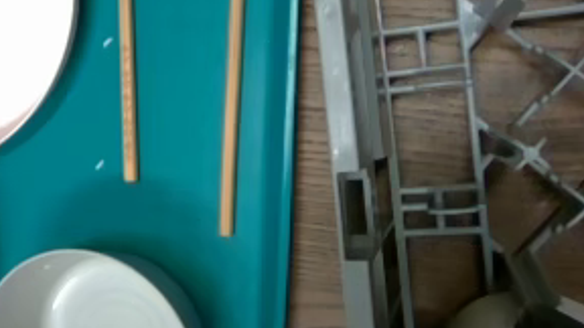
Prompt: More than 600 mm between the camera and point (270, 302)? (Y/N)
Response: N

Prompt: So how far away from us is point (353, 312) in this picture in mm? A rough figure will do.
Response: 227 mm

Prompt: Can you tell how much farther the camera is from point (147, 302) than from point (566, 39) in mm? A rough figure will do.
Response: 50 mm

